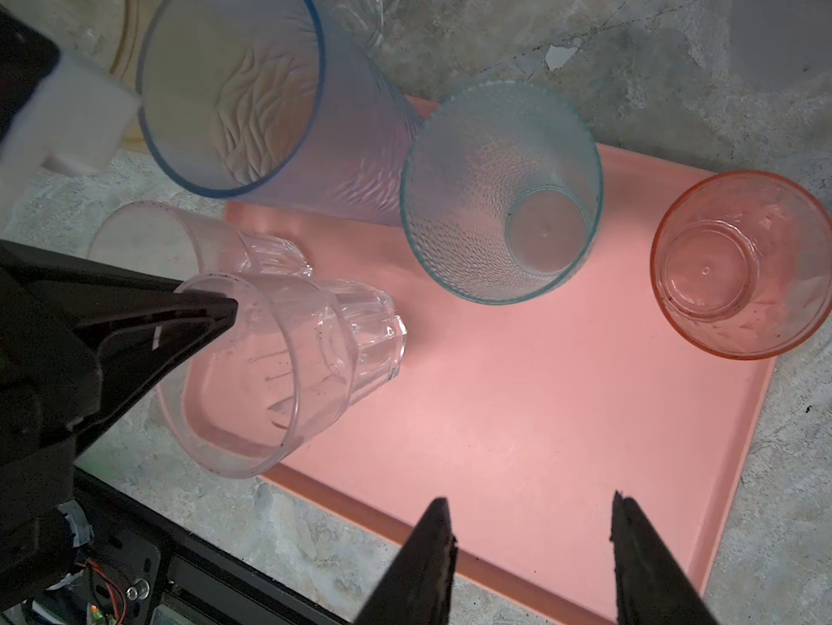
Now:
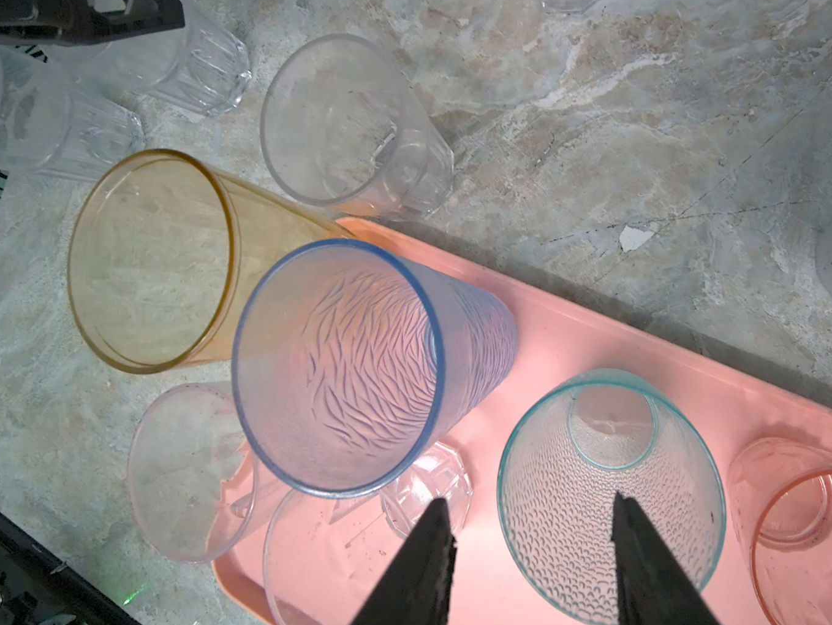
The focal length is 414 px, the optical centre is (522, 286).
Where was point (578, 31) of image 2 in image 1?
out of view
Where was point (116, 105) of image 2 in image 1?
hidden
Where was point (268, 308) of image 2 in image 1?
[169, 43]
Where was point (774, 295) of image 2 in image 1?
[693, 91]
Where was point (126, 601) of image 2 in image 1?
[111, 476]
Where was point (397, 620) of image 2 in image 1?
on the gripper
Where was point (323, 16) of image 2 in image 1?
out of view
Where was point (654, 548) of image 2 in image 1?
on the gripper
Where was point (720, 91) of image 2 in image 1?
out of view
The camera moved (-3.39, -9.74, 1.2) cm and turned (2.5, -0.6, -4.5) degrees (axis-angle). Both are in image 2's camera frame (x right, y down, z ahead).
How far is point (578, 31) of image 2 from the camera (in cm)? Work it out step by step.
Same point in image 1: out of view, so can't triangulate
Depth by eye ≈ 27.8 cm
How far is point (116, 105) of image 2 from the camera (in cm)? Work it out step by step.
Same point in image 1: hidden, so can't triangulate
Depth by eye ≈ 35.0 cm
